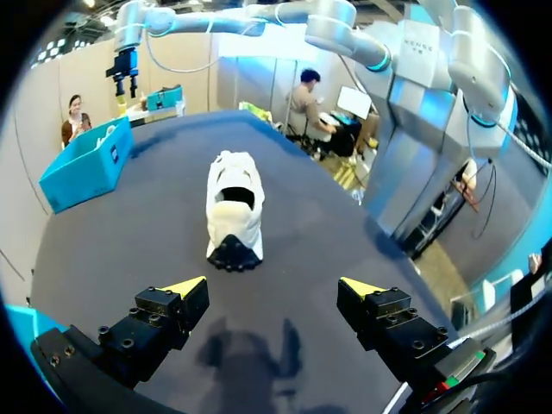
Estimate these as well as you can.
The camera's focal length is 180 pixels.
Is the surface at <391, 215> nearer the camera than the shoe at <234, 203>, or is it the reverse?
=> shoe at <234, 203>
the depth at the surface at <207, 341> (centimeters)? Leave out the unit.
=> 19.2
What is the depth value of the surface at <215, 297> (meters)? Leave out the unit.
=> 0.243
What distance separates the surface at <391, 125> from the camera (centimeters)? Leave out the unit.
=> 55.1
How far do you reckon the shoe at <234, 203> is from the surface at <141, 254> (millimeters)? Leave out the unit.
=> 222
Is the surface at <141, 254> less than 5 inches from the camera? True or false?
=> False
